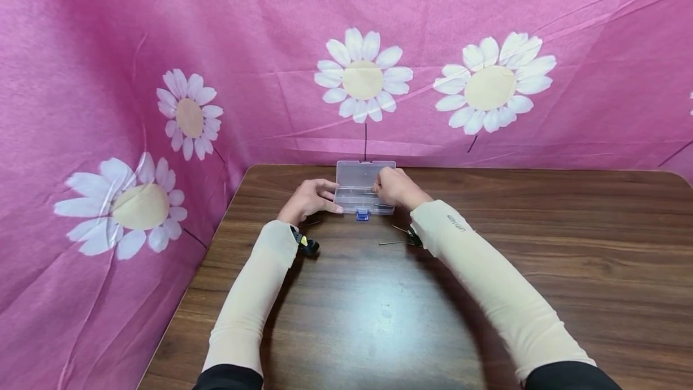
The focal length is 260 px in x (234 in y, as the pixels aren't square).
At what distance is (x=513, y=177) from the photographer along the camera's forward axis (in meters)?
0.600

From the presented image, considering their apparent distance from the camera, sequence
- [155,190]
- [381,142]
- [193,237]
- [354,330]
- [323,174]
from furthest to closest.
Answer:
1. [323,174]
2. [381,142]
3. [193,237]
4. [354,330]
5. [155,190]

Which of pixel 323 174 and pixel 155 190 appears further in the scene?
pixel 323 174

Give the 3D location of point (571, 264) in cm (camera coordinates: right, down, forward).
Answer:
(40.3, 13.8, 47.4)

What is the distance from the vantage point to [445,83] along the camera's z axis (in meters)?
0.485

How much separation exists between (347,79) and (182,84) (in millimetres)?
305

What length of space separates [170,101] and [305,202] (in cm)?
30.4

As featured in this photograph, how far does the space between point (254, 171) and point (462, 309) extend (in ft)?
1.964

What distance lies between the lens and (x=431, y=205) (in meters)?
0.405

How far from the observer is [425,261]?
50.8 centimetres

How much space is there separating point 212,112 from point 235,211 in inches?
9.96

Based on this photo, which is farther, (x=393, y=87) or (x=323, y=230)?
(x=323, y=230)

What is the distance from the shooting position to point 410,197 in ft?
1.429

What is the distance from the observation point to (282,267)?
1.426 feet

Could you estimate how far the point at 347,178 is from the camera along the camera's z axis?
0.618 meters

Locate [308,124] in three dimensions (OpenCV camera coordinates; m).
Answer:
(-0.086, -0.177, 0.592)

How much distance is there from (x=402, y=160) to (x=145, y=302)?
0.592m

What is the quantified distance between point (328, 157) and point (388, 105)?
0.207 metres

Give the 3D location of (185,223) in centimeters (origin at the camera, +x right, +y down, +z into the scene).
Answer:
(-29.5, 5.9, 47.1)

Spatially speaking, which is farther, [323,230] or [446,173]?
[446,173]

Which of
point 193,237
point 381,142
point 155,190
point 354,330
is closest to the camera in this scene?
point 155,190

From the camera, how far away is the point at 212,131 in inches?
22.69

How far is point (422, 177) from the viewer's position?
63.8cm
